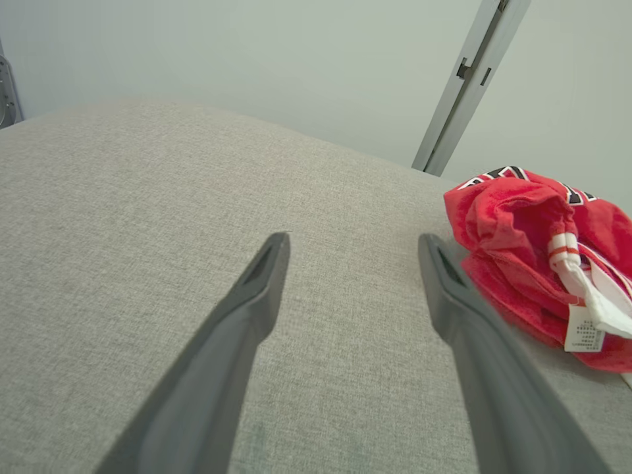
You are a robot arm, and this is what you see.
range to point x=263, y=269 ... 9.5 cm
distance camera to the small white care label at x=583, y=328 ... 19.4 cm
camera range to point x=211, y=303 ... 20.4 cm
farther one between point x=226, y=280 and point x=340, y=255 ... point x=340, y=255
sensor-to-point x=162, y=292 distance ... 20.3 cm
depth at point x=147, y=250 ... 22.3 cm
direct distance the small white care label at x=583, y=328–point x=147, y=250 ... 29.5 cm
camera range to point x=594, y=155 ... 64.5 cm
